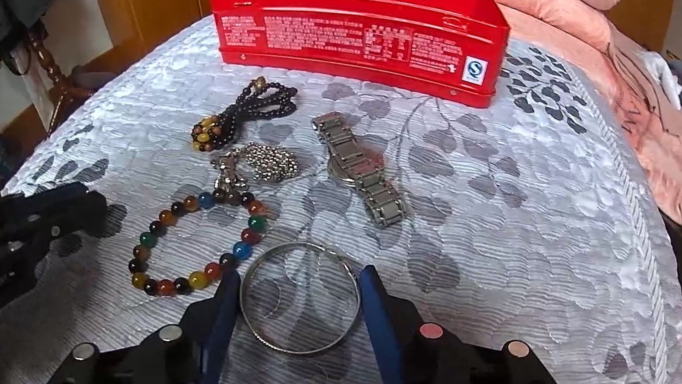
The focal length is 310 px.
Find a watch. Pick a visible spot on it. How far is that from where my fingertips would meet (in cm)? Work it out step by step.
Where the fingertips would meet: at (302, 279), depth ≈ 12.9 cm
Watch: at (350, 164), depth ≈ 16.0 cm
Forward = object depth - fingertip depth = 16.0 - 12.9 = 3.1 cm
Right of the fingertips ≈ 2.6 cm
Down from the fingertips ≈ -5.2 cm
Distance = √(forward² + right² + down²) = √(3.1² + 2.6² + (-5.2)²) = 6.6 cm
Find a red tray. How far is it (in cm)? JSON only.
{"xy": [420, 31], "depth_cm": 17.8}
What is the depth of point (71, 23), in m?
1.187
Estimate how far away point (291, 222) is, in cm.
14.8
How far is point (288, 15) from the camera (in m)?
0.209
